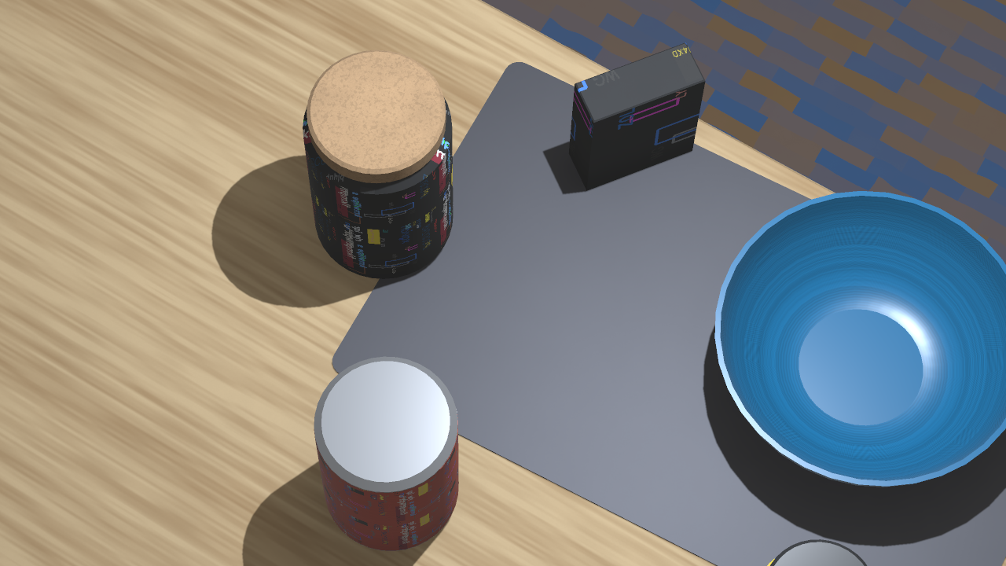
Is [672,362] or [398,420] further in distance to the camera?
[672,362]

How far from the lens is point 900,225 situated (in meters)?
1.415

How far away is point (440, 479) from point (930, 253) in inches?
12.63

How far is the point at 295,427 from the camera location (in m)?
1.401

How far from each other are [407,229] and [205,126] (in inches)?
6.69

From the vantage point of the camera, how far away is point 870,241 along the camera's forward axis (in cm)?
142.3

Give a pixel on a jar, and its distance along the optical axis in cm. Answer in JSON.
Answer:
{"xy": [380, 163], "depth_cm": 131.0}

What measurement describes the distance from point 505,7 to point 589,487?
3.765ft

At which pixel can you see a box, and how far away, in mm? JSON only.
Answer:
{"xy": [635, 115], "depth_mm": 1392}

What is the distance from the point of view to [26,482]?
1386 millimetres

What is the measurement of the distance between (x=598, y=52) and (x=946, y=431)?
1.117m

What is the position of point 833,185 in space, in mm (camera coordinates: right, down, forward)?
(315, -93, 2397)

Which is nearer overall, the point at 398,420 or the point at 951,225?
the point at 398,420

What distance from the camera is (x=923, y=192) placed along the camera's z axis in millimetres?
2396

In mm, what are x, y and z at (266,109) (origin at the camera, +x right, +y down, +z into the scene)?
(-139, -102, 1478)

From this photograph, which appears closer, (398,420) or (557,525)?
(398,420)

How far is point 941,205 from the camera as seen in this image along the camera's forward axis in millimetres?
2391

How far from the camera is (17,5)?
1.503 metres

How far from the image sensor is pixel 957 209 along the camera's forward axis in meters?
2.389
